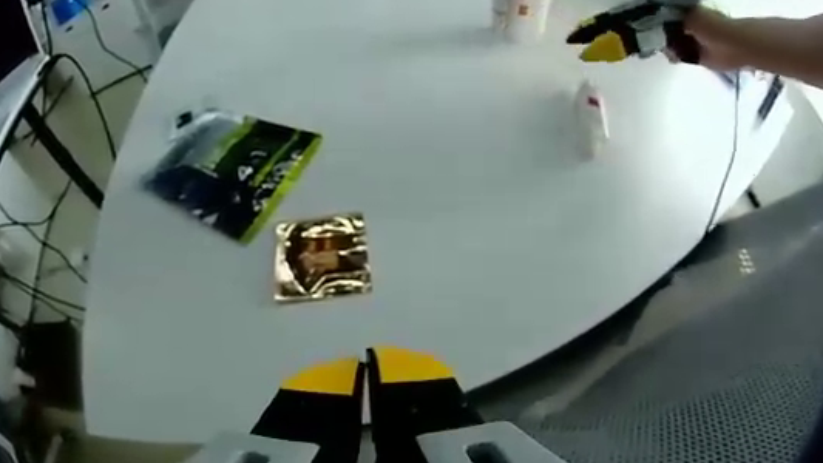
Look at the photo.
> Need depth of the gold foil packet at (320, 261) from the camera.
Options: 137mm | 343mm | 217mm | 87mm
217mm
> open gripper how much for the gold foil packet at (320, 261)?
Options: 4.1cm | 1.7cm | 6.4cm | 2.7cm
6.4cm
